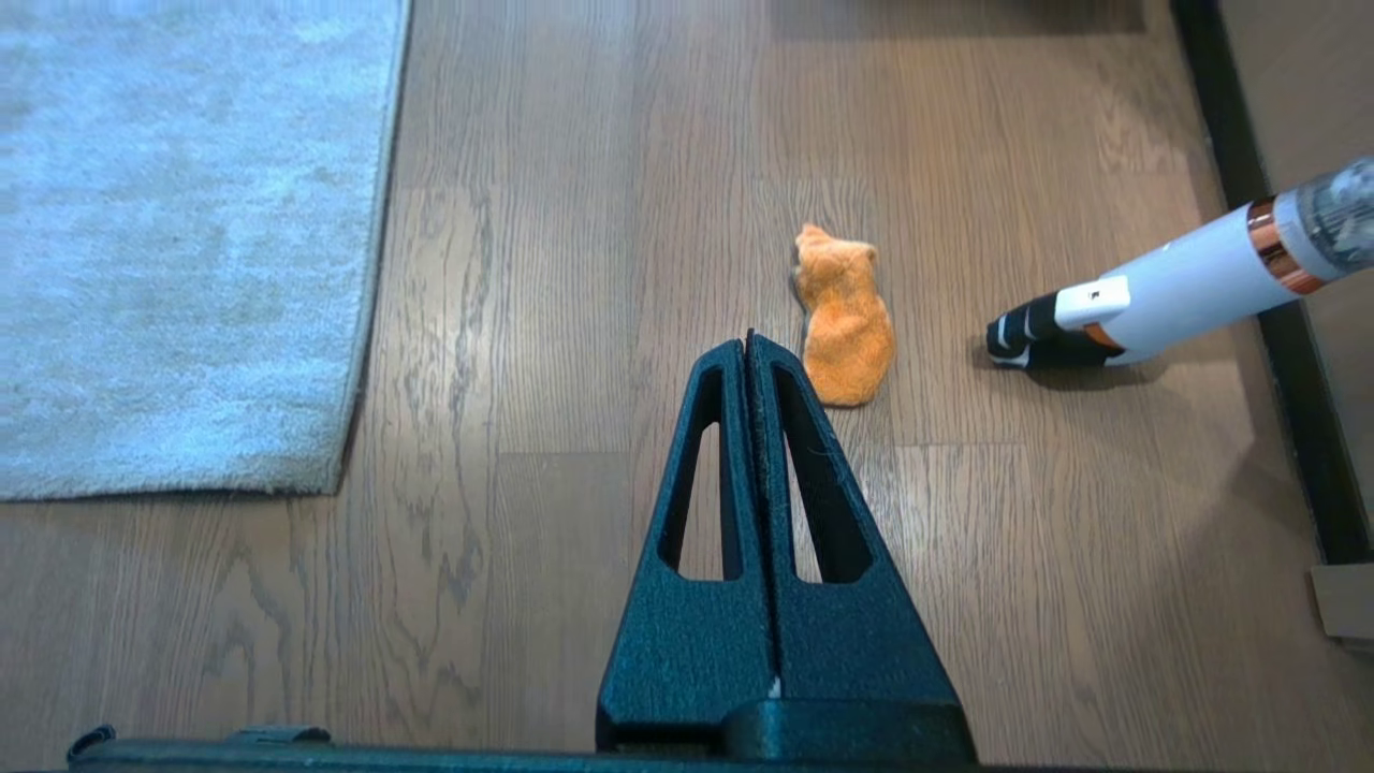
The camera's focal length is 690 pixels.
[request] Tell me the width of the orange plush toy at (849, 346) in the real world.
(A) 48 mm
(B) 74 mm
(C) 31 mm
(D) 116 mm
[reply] B
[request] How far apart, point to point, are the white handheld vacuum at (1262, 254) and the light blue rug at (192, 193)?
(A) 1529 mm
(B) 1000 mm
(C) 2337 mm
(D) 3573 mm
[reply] B
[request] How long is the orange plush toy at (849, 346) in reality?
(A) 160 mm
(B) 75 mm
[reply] A
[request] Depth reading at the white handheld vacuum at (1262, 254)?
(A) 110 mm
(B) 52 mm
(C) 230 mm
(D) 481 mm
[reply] D
